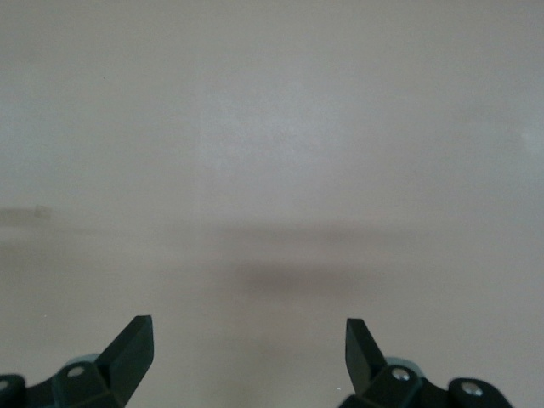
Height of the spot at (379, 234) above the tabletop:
0.0 inches
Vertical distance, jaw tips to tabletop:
16.1 inches
